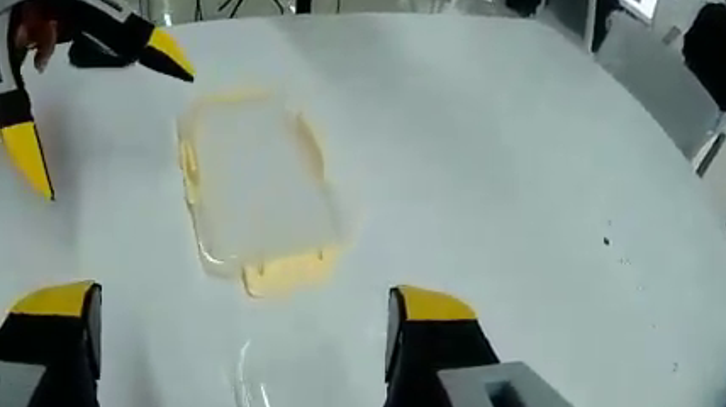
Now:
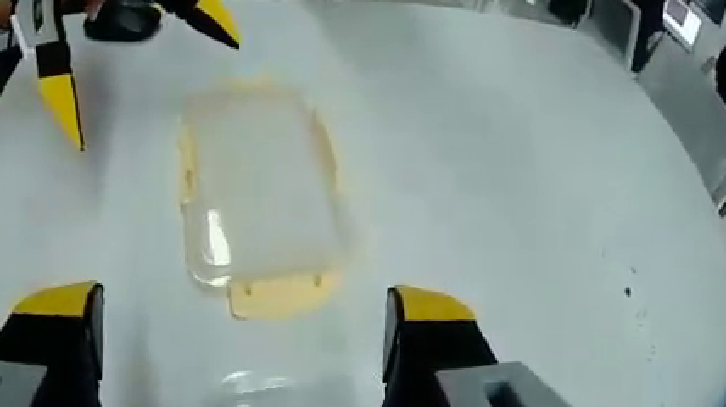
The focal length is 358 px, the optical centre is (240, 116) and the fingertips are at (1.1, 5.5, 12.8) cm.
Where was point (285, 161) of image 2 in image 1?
[275, 160]
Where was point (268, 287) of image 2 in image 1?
[278, 266]
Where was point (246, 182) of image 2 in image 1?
[243, 180]
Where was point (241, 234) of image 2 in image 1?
[243, 226]
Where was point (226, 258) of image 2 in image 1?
[233, 248]
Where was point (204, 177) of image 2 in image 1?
[204, 178]
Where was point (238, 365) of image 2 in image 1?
[253, 338]
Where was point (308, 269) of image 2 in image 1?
[310, 249]
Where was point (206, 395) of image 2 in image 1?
[225, 371]
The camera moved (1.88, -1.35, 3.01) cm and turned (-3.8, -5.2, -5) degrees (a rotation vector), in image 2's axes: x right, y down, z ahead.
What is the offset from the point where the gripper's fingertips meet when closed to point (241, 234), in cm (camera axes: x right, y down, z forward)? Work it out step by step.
Same point in image 1: (243, 226)
Lens distortion: small
With the camera's turn undone = (243, 226) rotated by (3.8, 5.2, 5) degrees = (267, 202)
Shift in y = 202 − 234 = -32 px
Pixels from centre = 202 − 116 = 86 px
Depth = (focal length × move down − pixels from centre × move ahead) ÷ shift = (358 × (-1.35) − 86 × 3.01) ÷ (-32) = (-483.3 − 258.86) ÷ (-32) = -742.16 ÷ (-32) = 23.2 cm
Right of the camera ≈ 0.1 cm
Down from the camera ≈ 7.9 cm
Offset = (right, down, depth) − fingertips = (0.1, 7.9, 23.2) − (1.1, 5.5, 12.8) = (-1.0, 2.4, 10.4) cm
Between the fingers? no
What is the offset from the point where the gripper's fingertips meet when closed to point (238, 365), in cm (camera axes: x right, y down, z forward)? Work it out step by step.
Same point in image 1: (253, 338)
Lens distortion: too large to triangulate
Estimated depth ≈ 16.1 cm
Right of the camera ≈ -0.1 cm
Down from the camera ≈ 13.5 cm
Offset = (right, down, depth) − fingertips = (-0.1, 13.5, 16.1) − (1.1, 5.5, 12.8) = (-1.2, 8.0, 3.3) cm
Between the fingers? no
